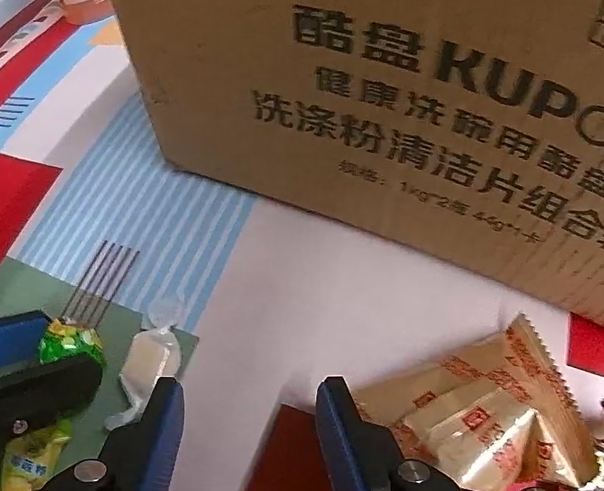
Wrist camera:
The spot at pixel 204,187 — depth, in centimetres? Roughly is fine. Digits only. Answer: 19
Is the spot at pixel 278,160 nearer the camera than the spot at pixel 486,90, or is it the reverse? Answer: spot at pixel 486,90
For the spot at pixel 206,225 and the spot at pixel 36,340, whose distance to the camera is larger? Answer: spot at pixel 206,225
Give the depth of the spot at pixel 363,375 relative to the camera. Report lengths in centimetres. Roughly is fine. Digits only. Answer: 15
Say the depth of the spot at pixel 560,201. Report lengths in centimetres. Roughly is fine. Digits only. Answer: 11
